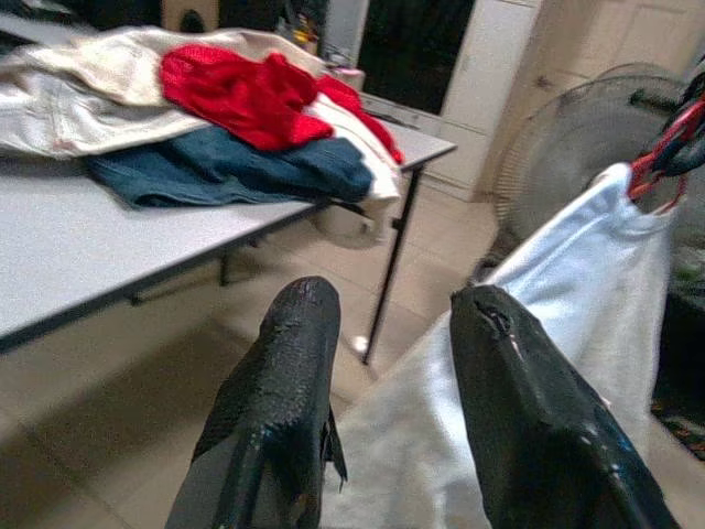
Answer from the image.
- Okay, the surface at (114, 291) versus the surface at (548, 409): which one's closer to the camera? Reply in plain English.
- The surface at (548, 409) is in front.
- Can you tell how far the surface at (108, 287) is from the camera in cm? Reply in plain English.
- About 33.7 cm from the camera.
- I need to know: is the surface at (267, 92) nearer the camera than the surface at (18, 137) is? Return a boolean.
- False
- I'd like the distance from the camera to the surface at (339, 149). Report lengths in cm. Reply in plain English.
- I'd estimate 57.7 cm.
